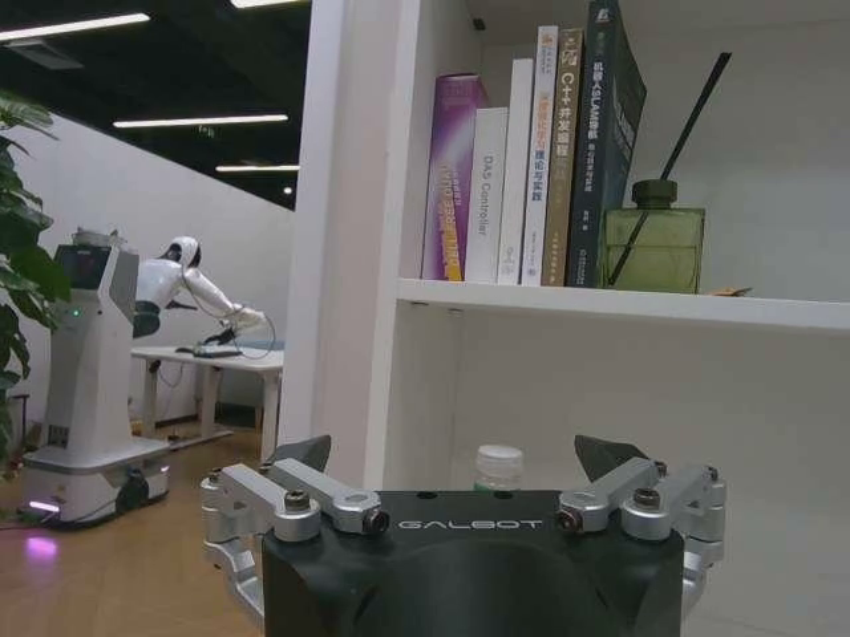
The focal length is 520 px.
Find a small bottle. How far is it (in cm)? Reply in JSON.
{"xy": [497, 463], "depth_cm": 43.3}
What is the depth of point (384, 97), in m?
0.71
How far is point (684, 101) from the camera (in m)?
0.59
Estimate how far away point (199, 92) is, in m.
6.13
